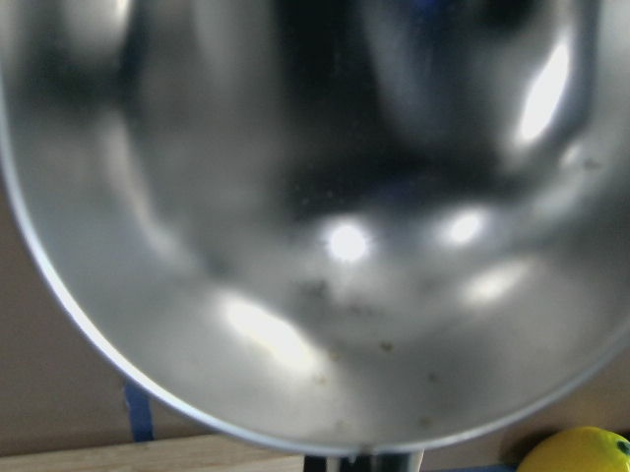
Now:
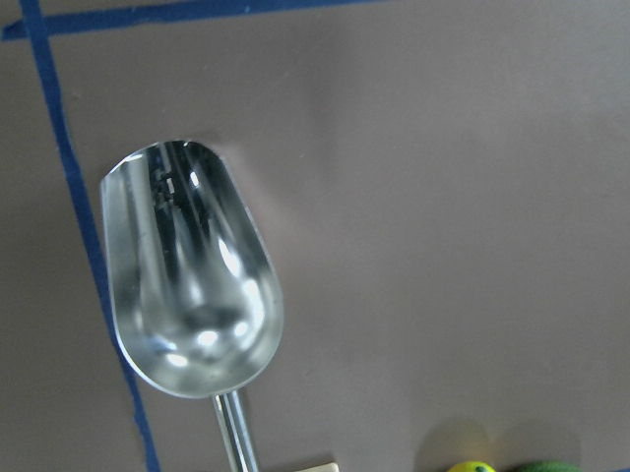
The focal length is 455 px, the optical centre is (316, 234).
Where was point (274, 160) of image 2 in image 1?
out of view
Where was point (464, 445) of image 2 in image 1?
[580, 398]
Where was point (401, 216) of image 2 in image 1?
out of view
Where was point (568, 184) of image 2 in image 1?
out of view
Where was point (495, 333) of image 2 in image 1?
out of view
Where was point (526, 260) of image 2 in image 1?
out of view
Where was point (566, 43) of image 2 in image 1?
out of view
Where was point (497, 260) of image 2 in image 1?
out of view
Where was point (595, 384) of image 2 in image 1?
out of view
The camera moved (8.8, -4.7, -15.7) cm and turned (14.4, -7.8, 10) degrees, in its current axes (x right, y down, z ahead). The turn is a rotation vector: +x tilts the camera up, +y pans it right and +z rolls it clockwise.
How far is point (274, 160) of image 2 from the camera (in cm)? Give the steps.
Same point in image 1: out of view, so can't triangulate
Estimated depth ≈ 28.1 cm
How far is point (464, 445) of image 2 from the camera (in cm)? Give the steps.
Same point in image 1: (580, 398)
Lens distortion: small
Without the rotation = (580, 398) rotated by (-14.4, 7.8, -10) degrees = (757, 500)
Parallax in x = 757 − 464 = 293 px
Pixels from centre = 757 − 316 = 441 px
Depth = (focal length × move right − pixels from centre × move ahead) / parallax = (455 × 8.8 − 441 × (-15.7)) / 293 = (4004 − (-6923.7)) / 293 = 10927.7 / 293 = 37.3 cm
